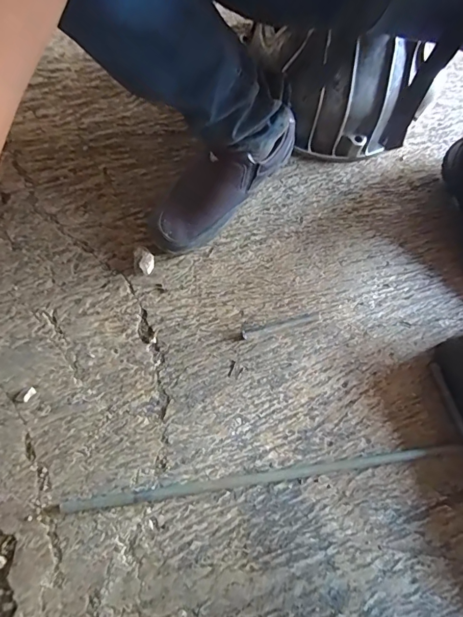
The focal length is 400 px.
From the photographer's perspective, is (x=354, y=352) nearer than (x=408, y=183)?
Yes

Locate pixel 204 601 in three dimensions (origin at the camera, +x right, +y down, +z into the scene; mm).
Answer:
(-31, 329, 455)

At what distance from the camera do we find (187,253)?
576 millimetres

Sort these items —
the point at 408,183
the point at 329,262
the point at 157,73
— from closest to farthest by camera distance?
the point at 157,73, the point at 329,262, the point at 408,183

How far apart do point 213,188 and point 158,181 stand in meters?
0.116

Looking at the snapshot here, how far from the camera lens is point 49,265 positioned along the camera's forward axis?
1.807 feet

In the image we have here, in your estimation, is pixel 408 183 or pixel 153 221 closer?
pixel 153 221

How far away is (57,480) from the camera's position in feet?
1.556

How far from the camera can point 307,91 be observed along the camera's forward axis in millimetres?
581

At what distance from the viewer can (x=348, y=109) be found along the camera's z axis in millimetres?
589

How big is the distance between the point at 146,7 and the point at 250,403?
0.422 metres

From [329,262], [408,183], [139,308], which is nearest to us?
[139,308]

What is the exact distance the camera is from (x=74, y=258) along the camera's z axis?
22.00 inches

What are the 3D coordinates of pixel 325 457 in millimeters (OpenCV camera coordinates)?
(120, 191, 517)

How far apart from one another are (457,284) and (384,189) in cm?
18.6

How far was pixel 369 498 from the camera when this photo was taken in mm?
507

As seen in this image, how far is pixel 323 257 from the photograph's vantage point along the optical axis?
605 millimetres

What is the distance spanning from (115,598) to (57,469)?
15.5 cm

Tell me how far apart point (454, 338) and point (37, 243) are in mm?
598

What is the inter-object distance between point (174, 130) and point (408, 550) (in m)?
0.670

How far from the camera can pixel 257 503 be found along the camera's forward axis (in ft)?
1.615

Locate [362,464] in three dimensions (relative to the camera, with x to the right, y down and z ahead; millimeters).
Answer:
(167, 200, 518)

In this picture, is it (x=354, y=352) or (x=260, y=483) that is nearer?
(x=260, y=483)
